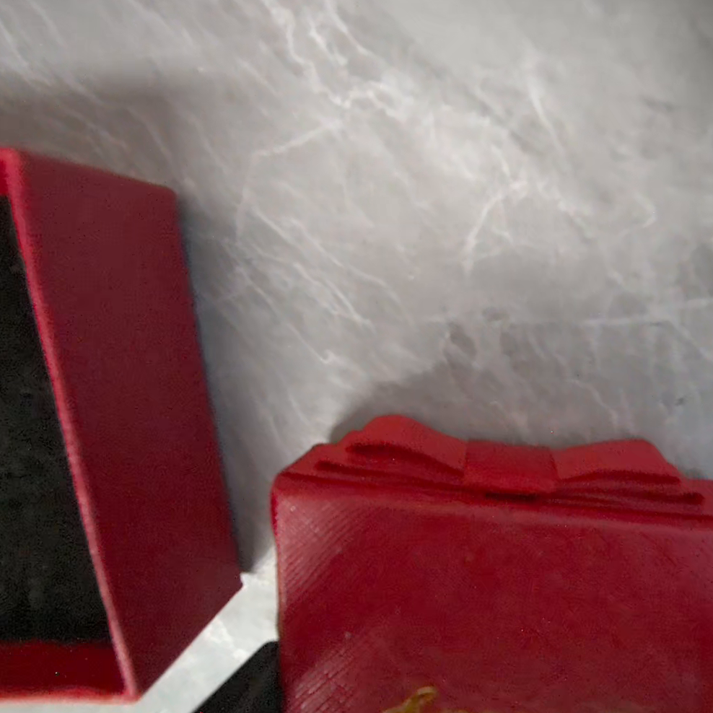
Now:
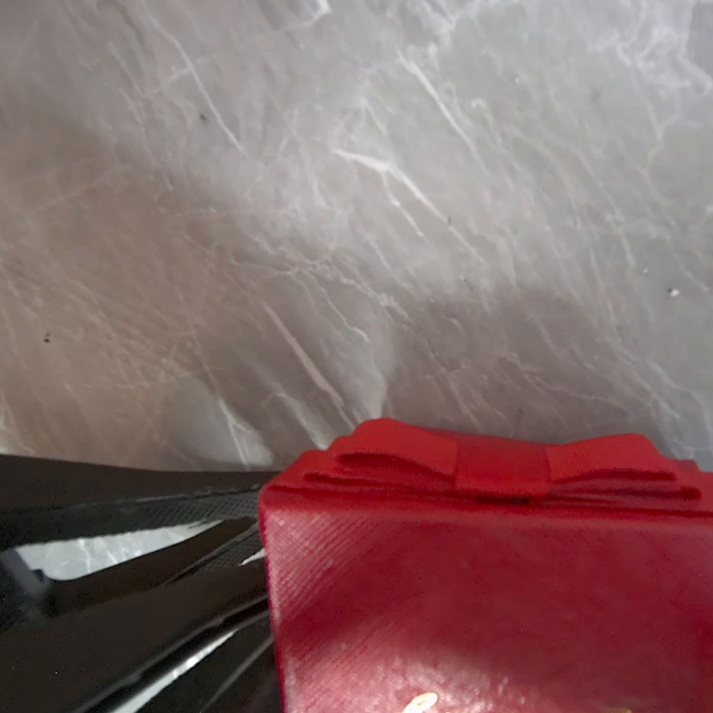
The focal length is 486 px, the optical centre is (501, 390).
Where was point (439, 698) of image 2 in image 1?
moved
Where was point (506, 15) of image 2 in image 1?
out of view
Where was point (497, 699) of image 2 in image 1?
moved
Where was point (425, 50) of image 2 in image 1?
out of view
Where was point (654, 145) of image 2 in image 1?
out of view
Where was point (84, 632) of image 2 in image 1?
moved
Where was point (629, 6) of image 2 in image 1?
out of view
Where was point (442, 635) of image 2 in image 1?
moved
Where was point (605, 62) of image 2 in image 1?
out of view
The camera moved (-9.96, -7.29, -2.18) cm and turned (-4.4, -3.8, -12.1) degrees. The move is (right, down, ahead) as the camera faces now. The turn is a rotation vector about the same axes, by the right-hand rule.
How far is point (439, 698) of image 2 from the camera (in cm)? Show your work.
Same point in image 1: it moved, so can't triangulate
Depth by eye: about 8.6 cm
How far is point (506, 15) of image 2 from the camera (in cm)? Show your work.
Same point in image 1: out of view, so can't triangulate
Depth by eye: about 10.4 cm
